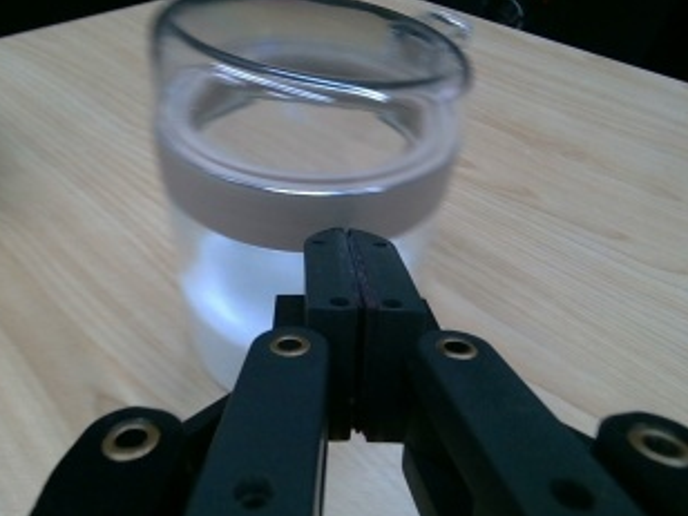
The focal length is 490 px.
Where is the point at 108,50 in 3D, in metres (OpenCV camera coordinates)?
(-0.176, -0.156, 0.347)

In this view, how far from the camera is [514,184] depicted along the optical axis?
0.273m

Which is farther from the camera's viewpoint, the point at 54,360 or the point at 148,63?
the point at 148,63

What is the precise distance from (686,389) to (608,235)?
3.37 inches

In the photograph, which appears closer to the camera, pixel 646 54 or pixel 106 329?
pixel 106 329

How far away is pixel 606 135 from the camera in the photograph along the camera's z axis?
323mm

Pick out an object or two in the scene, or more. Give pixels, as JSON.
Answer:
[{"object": "jar", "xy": [302, 177]}]

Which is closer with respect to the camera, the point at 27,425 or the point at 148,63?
the point at 27,425

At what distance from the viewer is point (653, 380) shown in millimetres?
189

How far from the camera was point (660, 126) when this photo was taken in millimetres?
340

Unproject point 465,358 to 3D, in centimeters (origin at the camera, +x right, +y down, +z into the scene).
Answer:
(1.7, 1.4, 7.1)

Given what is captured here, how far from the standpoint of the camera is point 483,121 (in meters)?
0.321

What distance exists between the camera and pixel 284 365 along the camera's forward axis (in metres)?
0.067

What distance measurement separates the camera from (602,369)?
19.0 cm

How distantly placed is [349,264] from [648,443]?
0.176 ft

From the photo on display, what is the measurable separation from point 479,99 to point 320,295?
0.302 meters

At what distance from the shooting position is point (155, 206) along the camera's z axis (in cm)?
22.9

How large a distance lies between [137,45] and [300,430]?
385 millimetres
